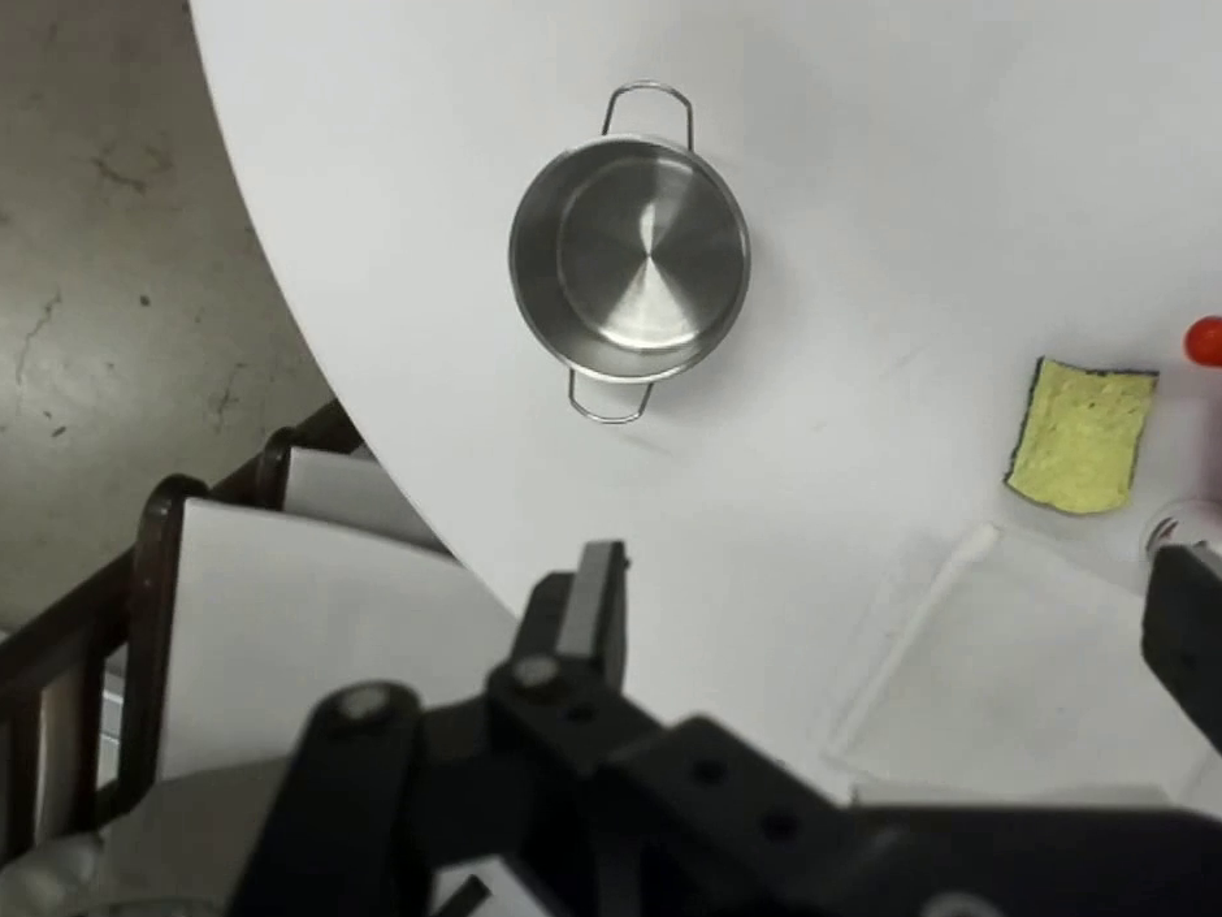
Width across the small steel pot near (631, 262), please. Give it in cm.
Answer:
10.5 cm.
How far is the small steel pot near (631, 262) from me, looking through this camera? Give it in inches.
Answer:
17.2 in.
